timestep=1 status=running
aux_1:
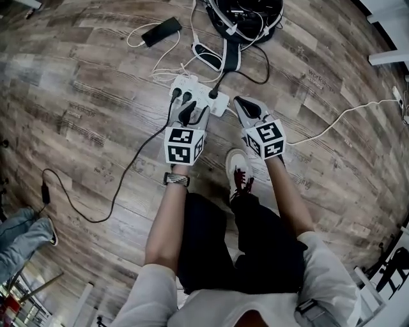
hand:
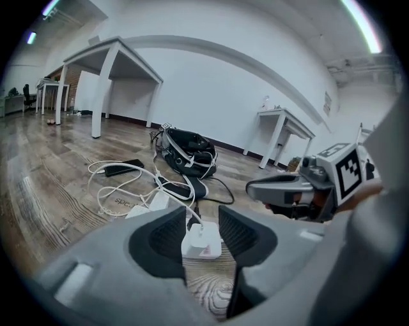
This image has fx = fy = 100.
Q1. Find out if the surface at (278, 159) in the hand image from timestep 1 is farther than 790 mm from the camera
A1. Yes.

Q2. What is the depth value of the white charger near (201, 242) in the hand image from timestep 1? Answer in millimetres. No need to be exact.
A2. The distance from the camera to the white charger near (201, 242) in the hand image from timestep 1 is 139 mm.

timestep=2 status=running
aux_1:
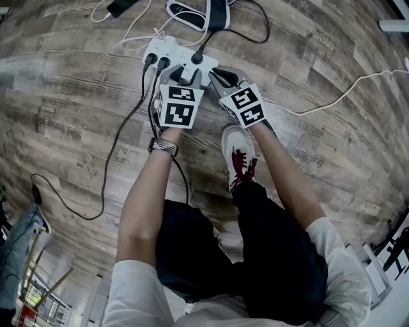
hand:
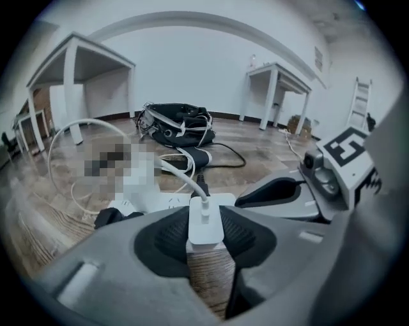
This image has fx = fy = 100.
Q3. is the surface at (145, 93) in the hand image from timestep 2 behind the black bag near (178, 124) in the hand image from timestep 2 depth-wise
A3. Yes.

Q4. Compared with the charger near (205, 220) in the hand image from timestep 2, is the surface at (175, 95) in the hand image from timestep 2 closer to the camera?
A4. No.

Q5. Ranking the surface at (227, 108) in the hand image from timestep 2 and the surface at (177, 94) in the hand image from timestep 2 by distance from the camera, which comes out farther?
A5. Looking at the surface at (227, 108) in the hand image from timestep 2 and the surface at (177, 94) in the hand image from timestep 2, the one further back is the surface at (227, 108) in the hand image from timestep 2.

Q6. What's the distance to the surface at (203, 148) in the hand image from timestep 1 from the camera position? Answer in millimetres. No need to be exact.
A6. The depth of the surface at (203, 148) in the hand image from timestep 1 is 643 mm.

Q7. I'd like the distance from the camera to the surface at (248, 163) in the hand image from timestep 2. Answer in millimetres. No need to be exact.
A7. The distance from the camera to the surface at (248, 163) in the hand image from timestep 2 comes out to 331 mm.

